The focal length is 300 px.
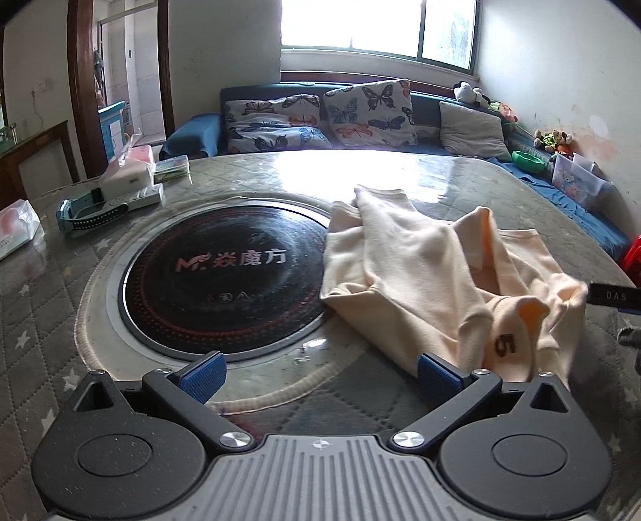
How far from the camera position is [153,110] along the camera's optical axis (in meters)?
3.058

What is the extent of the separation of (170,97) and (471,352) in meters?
2.200

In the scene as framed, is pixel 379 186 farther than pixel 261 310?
Yes

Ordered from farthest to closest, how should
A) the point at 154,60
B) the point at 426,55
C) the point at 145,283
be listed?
the point at 154,60, the point at 426,55, the point at 145,283

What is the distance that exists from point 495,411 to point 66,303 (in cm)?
34.3

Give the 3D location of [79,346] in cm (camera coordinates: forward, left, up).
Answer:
(18.2, 20.4, -5.4)

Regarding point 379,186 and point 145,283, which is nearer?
point 145,283

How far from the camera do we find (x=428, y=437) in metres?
0.062

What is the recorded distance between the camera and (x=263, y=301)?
9.49 inches

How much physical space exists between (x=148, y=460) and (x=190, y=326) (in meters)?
0.180

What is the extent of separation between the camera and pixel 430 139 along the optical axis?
1896 mm

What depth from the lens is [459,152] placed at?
1765 mm

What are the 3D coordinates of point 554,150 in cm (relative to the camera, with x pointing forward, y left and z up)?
(152.1, -170.0, 96.0)

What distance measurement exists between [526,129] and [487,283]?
2629 millimetres

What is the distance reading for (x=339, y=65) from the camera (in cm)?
208.3

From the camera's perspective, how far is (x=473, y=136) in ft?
5.877

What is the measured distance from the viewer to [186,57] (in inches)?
54.28

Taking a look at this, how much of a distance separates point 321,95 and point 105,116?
2113mm

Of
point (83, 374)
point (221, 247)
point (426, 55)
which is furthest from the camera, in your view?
point (426, 55)

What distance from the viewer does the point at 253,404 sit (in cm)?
16.9

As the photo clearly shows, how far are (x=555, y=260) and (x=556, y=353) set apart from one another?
228mm

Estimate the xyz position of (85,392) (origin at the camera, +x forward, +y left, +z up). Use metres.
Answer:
(0.067, 0.075, -0.035)

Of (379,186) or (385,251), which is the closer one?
(385,251)
